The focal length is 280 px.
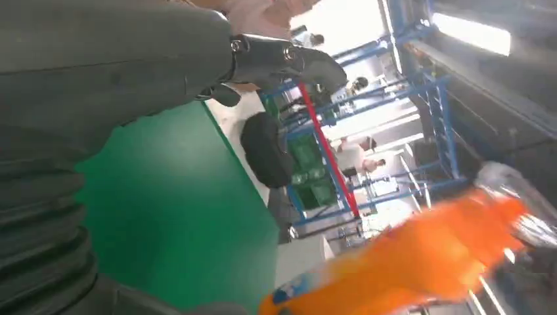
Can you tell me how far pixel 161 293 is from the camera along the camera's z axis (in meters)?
0.413

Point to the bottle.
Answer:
(420, 262)

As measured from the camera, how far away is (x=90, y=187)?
0.365 m

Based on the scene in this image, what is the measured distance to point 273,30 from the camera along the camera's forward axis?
1229mm

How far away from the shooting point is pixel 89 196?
14.00 inches
